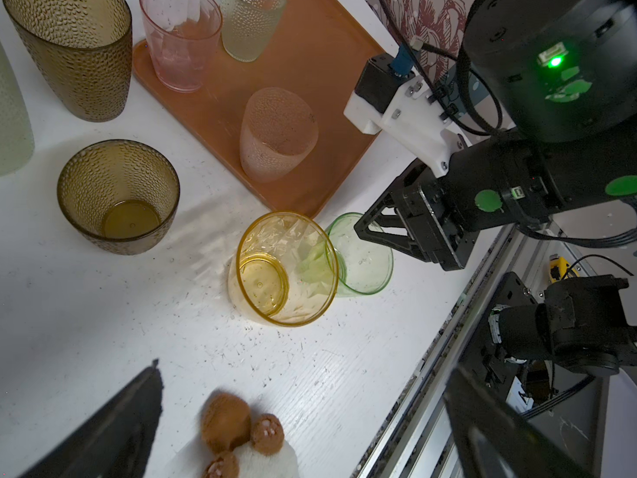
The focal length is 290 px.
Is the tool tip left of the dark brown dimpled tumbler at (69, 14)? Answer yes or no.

No

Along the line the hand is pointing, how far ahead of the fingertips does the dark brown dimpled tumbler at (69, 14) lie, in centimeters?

23.5

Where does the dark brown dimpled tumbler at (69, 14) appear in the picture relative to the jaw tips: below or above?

Above

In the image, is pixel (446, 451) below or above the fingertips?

Below

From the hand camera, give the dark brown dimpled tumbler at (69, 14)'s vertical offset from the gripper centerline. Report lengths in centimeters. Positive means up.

+11.8

